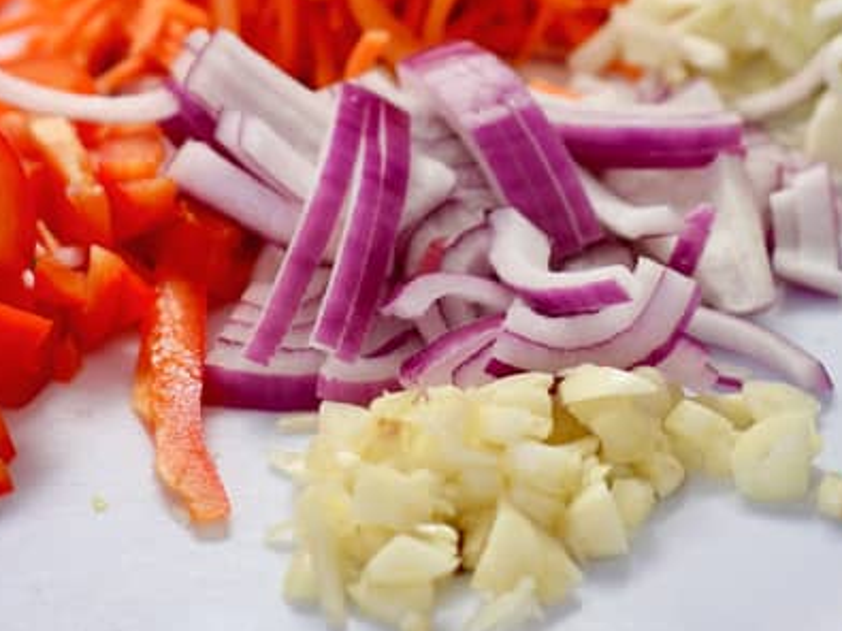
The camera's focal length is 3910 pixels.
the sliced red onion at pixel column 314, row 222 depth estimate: 60 centimetres.
